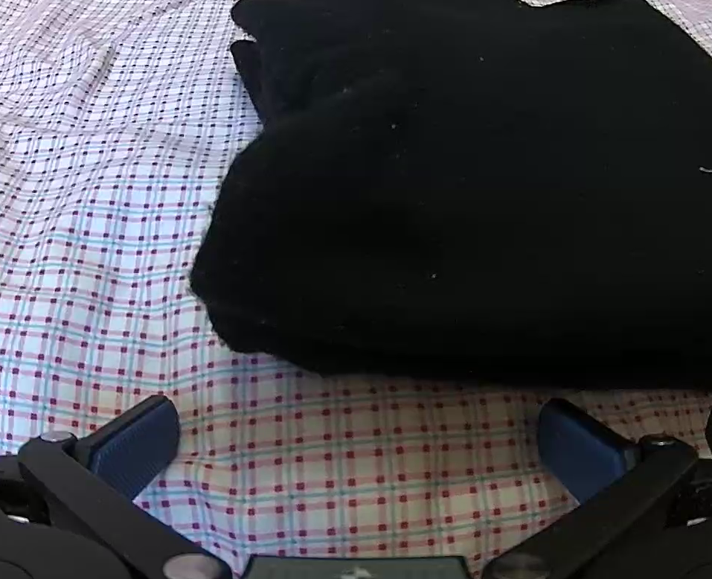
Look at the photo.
(1) I need to know which is nearer the camera, the spot at pixel [193, 46] or the spot at pixel [126, 561].
Solution: spot at pixel [126, 561]
(2) Now determine: the spot at pixel [469, 331] or the spot at pixel [86, 191], which is farther from the camera?
Solution: spot at pixel [86, 191]
(3) Now determine: the spot at pixel [2, 199] or the spot at pixel [343, 527], which is farther from the camera?
Solution: spot at pixel [2, 199]
(4) Camera distance of the spot at pixel [48, 29]? Answer in m. Number only.
Solution: 0.293
(5) If you stretched a string from the spot at pixel [2, 199] straight to the spot at pixel [126, 561], how long would it be? Answer in m. Number only.
Solution: 0.179
